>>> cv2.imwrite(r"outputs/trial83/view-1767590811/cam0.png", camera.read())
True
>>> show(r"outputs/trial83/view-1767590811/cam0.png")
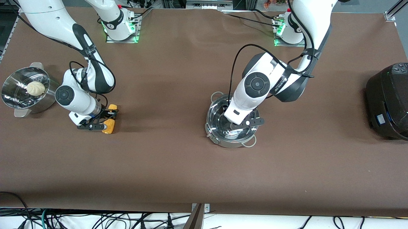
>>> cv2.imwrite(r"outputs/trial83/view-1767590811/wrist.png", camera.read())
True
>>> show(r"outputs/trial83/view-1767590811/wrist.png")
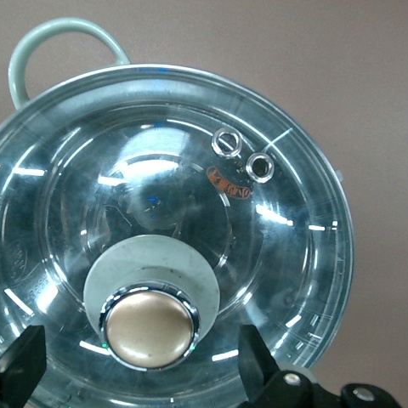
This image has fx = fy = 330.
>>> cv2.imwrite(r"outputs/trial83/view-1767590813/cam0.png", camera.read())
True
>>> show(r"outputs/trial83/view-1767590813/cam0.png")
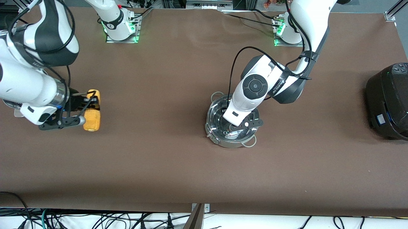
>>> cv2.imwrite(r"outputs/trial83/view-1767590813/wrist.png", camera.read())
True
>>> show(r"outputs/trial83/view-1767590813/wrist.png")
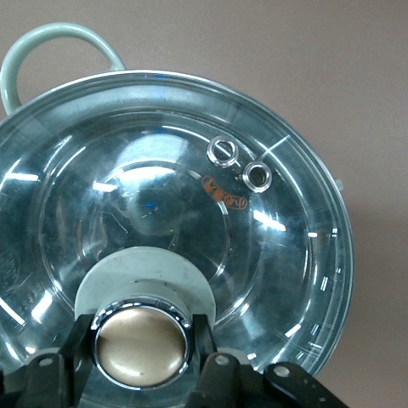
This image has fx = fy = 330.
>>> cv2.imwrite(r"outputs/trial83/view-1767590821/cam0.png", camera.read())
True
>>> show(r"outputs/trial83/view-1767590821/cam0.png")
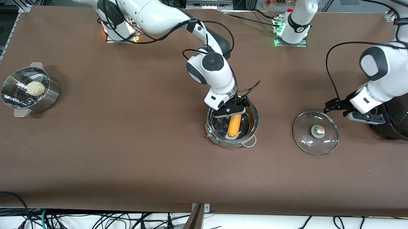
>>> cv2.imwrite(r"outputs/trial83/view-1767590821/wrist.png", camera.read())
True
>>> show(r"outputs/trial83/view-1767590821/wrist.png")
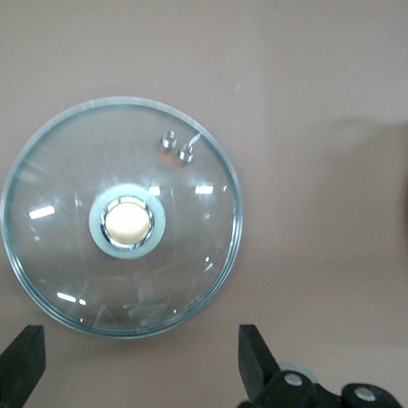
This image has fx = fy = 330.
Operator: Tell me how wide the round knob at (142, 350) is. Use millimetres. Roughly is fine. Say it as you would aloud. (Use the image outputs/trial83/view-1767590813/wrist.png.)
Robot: Thirty-eight millimetres
